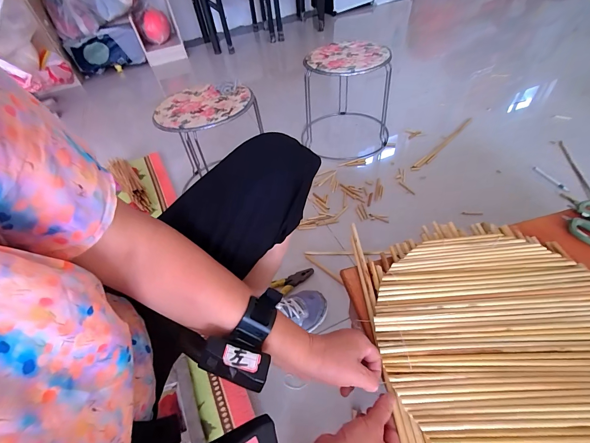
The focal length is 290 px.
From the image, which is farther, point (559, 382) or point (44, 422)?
point (559, 382)

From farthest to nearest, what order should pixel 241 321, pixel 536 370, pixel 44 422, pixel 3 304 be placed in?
pixel 536 370
pixel 241 321
pixel 44 422
pixel 3 304

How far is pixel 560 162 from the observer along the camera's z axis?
0.982m

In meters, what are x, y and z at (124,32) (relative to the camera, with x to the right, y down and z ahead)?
(-1.100, -1.222, 1.854)

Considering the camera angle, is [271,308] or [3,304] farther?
[271,308]

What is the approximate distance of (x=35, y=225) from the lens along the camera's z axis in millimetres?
201

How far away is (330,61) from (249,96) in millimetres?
346

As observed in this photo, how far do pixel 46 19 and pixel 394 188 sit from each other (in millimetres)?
2172

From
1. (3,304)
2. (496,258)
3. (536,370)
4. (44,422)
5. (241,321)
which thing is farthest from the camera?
(496,258)

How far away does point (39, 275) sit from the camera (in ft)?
0.580

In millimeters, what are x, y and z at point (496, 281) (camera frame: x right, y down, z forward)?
(305, 91, 434)

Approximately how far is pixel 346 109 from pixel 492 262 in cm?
107.7

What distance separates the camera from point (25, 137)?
0.586 feet

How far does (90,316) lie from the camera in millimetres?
213

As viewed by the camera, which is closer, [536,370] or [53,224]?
[53,224]

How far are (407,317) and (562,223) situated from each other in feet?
1.201

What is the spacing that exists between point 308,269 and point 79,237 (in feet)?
1.943

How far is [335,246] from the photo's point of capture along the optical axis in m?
0.818

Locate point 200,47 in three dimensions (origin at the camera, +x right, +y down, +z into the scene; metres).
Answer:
(-0.768, -1.411, 2.324)

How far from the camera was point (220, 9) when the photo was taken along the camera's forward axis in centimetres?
197.9

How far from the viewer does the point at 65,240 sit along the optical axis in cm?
21.6

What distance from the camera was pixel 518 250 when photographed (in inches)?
18.27

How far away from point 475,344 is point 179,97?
92.7cm
